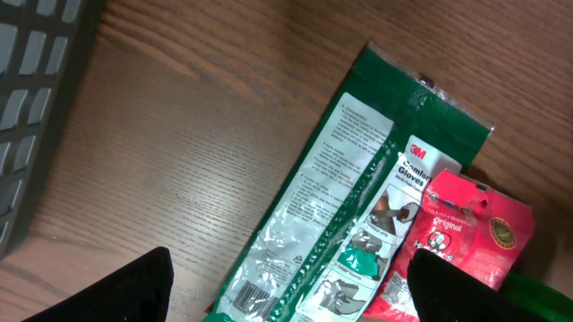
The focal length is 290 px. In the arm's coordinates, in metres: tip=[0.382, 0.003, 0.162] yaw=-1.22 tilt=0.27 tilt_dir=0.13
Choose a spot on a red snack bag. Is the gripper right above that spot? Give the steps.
Red snack bag: pixel (472, 226)
Going straight down, the gripper lands at: (276, 162)
Offset right in the picture ≈ 0.169 m
Offset up in the picture ≈ -0.051 m
Picture right, in the arm's axes = (cos(yaw), sin(yaw)) = (cos(-1.22), sin(-1.22)) = (0.344, -0.939)
Picture up, in the arm's axes = (-sin(yaw), cos(yaw)) = (0.939, 0.344)
Move = offset right · picture right + offset up · picture up = 0.169 · (0.344, -0.939) + (-0.051) · (0.939, 0.344) = (0.010, -0.176) m
Target = tip + move = (0.382, 0.003) + (0.010, -0.176) = (0.392, -0.173) m
Distance to move = √(0.010² + (-0.176)²) = 0.176 m
Lined up (within 0.02 m)? 0.176 ≥ 0.02, so no
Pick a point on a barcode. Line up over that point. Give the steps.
Barcode: pixel (253, 302)
Going straight down, the gripper lands at: (276, 162)
Offset right in the picture ≈ -0.022 m
Offset up in the picture ≈ -0.137 m
Picture right, in the arm's axes = (cos(yaw), sin(yaw)) = (cos(-1.22), sin(-1.22)) = (0.344, -0.939)
Picture up, in the arm's axes = (-sin(yaw), cos(yaw)) = (0.939, 0.344)
Move = offset right · picture right + offset up · picture up = -0.022 · (0.344, -0.939) + (-0.137) · (0.939, 0.344) = (-0.136, -0.026) m
Target = tip + move = (0.382, 0.003) + (-0.136, -0.026) = (0.246, -0.023) m
Distance to move = √((-0.136)² + (-0.026)²) = 0.138 m
Lined up already (within 0.02 m)? 0.138 ≥ 0.02, so no
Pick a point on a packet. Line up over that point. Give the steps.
Packet: pixel (395, 133)
Going straight down, the gripper lands at: (276, 162)
Offset right in the picture ≈ 0.103 m
Offset up in the picture ≈ 0.027 m
Picture right, in the arm's axes = (cos(yaw), sin(yaw)) = (cos(-1.22), sin(-1.22)) = (0.344, -0.939)
Picture up, in the arm's axes = (-sin(yaw), cos(yaw)) = (0.939, 0.344)
Move = offset right · picture right + offset up · picture up = 0.103 · (0.344, -0.939) + 0.027 · (0.939, 0.344) = (0.061, -0.087) m
Target = tip + move = (0.382, 0.003) + (0.061, -0.087) = (0.443, -0.084) m
Distance to move = √(0.061² + (-0.087)²) = 0.106 m
Lined up already (within 0.02 m)? 0.106 ≥ 0.02, so no
